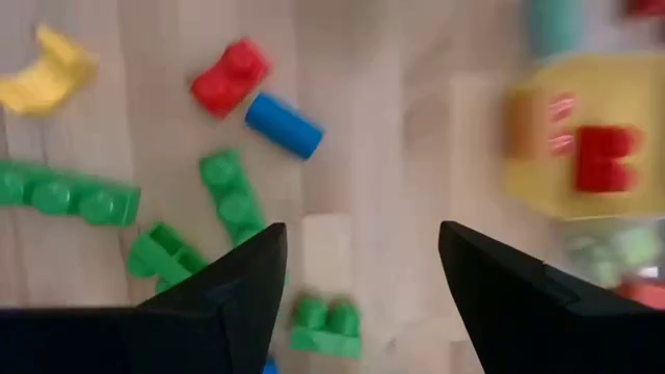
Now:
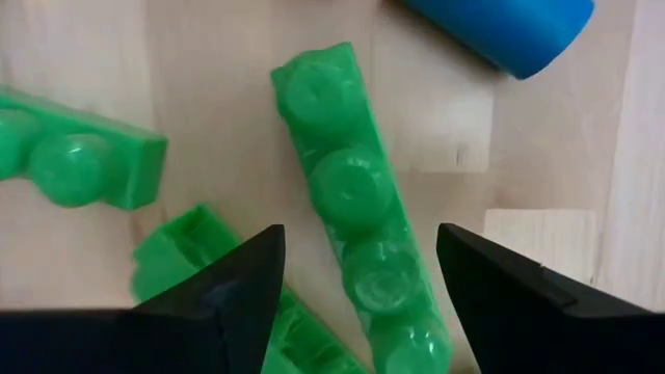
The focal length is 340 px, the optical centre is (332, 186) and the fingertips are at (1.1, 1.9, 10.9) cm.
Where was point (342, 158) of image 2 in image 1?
[230, 197]
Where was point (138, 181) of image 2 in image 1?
[128, 212]
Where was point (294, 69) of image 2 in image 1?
[207, 164]
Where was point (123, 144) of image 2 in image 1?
[122, 195]
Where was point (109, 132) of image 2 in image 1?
[116, 189]
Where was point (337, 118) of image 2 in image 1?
[226, 182]
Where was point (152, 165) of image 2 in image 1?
[134, 203]
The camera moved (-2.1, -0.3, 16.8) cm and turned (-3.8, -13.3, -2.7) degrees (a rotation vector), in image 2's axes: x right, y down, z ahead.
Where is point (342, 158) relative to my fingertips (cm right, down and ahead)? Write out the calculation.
Same point in image 1: (230, 197)
Lens distortion: small, but the parallax is too slight for a reliable depth
Estimated depth ≈ 10.6 cm
Right of the camera = (x − centre x) × depth ÷ focal length = (342 − 332) × 10.6 ÷ 340 = 0.3 cm
Down from the camera = (y − centre y) × depth ÷ focal length = (158 − 186) × 10.6 ÷ 340 = -0.9 cm
From the fingertips = (right, down, depth) − fingertips = (0.3, -0.9, 10.6) − (1.1, 1.9, 10.9) = (-0.8, -2.8, -0.3) cm
Is that point where the fingertips would close? no
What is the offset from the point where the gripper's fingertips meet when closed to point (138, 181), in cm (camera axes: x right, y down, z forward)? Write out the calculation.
Same point in image 1: (128, 212)
Lens distortion: small
With the camera's turn undone = (128, 212) rotated by (3.8, 13.3, 2.7) degrees = (224, 181)
Parallax in x = 224 − 138 = 86 px
Pixels from centre = 224 − 332 = -108 px
Depth = (focal length × move right − pixels from centre × move ahead) ÷ parallax = (340 × (-2.1) − (-108) × 16.8) ÷ 86 = (-714 − (-1814.4)) ÷ 86 = 1100.4 ÷ 86 = 12.8 cm
Right of the camera = (x − centre x) × depth ÷ focal length = (138 − 332) × 12.8 ÷ 340 = -7.3 cm
Down from the camera = (y − centre y) × depth ÷ focal length = (181 − 186) × 12.8 ÷ 340 = -0.2 cm
From the fingertips = (right, down, depth) − fingertips = (-7.3, -0.2, 12.8) − (1.1, 1.9, 10.9) = (-8.4, -2.1, 1.9) cm
Is that point where the fingertips would close? no
